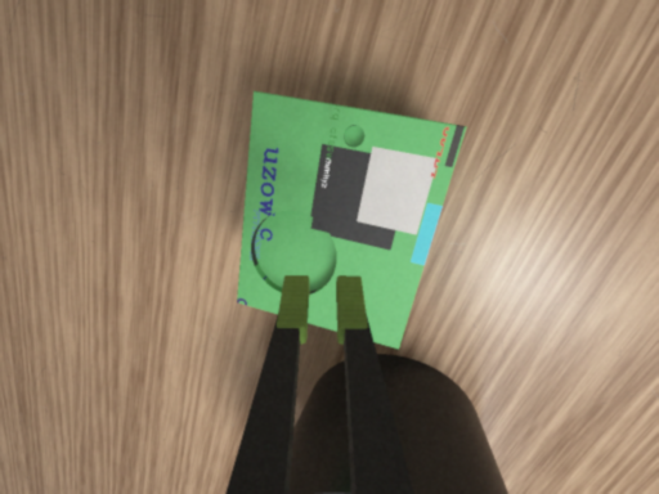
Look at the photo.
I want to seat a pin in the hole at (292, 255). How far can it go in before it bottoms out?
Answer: 0.005 meters
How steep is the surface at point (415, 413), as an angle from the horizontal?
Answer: 86 deg
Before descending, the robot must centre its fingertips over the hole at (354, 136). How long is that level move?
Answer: 0.050 meters
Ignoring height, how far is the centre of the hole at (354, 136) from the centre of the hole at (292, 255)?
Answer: 0.067 meters
